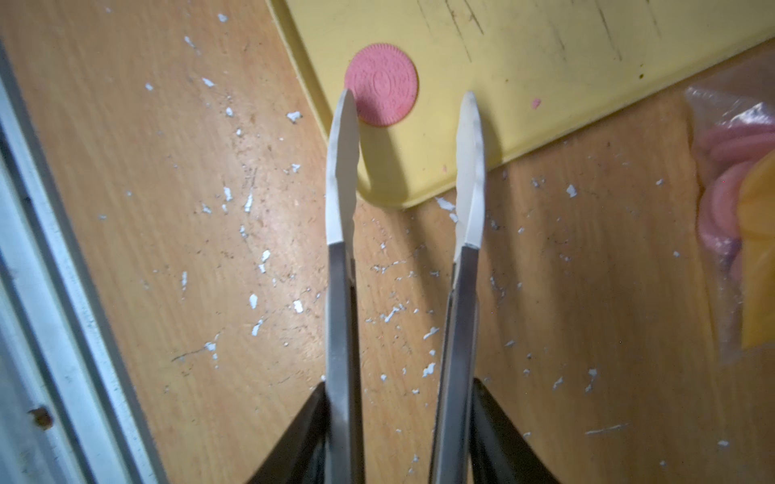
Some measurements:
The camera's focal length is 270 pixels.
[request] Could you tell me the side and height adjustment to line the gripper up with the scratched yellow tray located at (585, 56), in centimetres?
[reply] 11.4 to the right; 10.7 up
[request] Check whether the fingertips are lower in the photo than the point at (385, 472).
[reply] no
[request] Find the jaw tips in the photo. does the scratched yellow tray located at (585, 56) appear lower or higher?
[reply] higher
